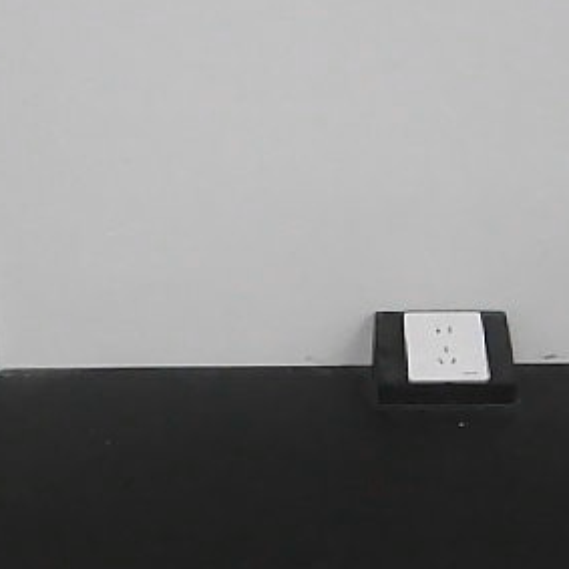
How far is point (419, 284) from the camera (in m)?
1.091
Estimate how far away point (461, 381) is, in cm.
103.6
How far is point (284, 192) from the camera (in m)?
1.041
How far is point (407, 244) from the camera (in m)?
1.068
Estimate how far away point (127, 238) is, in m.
1.056
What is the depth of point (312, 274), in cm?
108.2
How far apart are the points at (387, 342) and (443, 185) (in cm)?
17.8
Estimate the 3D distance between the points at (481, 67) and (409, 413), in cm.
36.0
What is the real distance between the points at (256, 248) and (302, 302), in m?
0.080
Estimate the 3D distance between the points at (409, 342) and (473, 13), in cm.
34.2
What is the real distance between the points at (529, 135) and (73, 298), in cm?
51.7
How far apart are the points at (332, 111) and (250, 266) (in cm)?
19.0
